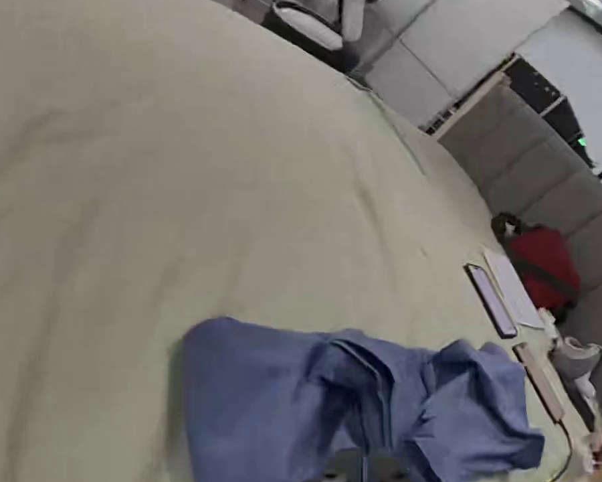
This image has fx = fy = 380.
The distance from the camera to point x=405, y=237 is 57.6 cm.
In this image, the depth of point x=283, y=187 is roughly 44.2 cm.
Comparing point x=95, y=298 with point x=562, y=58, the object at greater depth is point x=562, y=58.
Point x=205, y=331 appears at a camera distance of 23.7 cm.
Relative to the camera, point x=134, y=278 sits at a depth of 24.5 cm.
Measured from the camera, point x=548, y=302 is 79.8 cm away.
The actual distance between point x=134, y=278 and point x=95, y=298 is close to 3.4 cm.
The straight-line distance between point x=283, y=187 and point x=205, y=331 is 24.0 cm.
